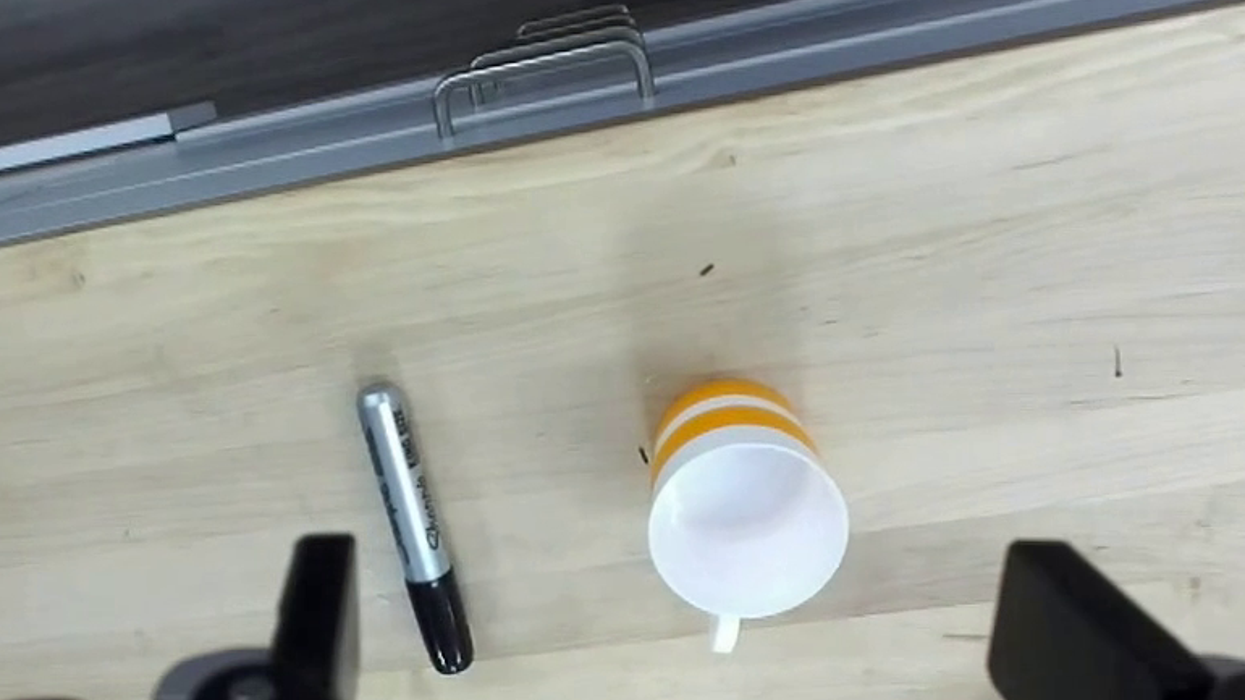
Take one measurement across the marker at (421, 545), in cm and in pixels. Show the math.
True size ≈ 14.3 cm
Edge pixels: (375, 382), (457, 673)
Apparent size = sqrt((457 - 375)^2 + (673 - 382)^2) = 302 px
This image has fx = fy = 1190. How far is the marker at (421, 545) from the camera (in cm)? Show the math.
Depth = focal length * true size / apparent size = 1190 * 14.3 / 302 = 56.3 cm
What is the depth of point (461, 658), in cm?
55.0
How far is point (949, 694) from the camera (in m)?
0.551
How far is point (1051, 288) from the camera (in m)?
0.477
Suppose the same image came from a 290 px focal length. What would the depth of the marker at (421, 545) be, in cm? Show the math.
Depth = focal length * true size / apparent size = 290 * 14.3 / 302 = 13.7 cm
